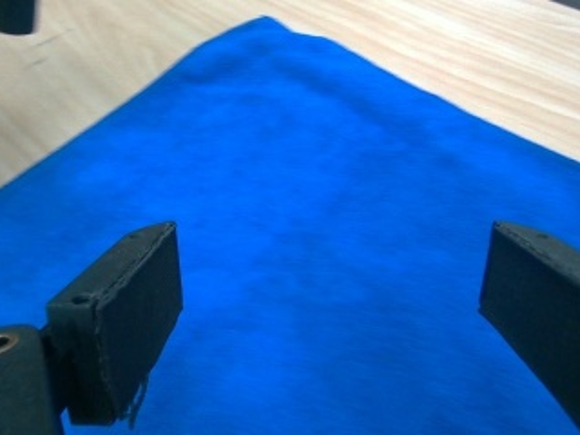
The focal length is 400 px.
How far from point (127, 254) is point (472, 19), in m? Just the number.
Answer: 0.31
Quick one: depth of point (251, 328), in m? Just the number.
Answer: 0.18
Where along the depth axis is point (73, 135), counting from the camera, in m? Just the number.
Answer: 0.25
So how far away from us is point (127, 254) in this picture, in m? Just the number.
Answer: 0.08
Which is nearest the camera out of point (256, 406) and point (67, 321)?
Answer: point (67, 321)
